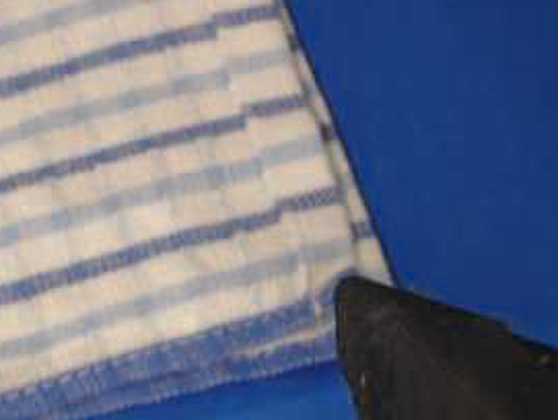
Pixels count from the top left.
Seen from the camera, the spot at pixel 180,68 lies at a depth of 34.1cm.
Seen from the camera, the spot at pixel 276,159 lies at a depth of 33.4cm.
Seen from the camera, the spot at pixel 491,73 lies at a depth of 36.1cm.
Seen from the camera, the spot at pixel 180,375 lies at a depth of 31.1cm.
Seen from the camera, the spot at pixel 48,167 lies at a depth of 32.4cm.
Seen from the camera, the spot at pixel 346,266 lies at a depth of 32.6cm.
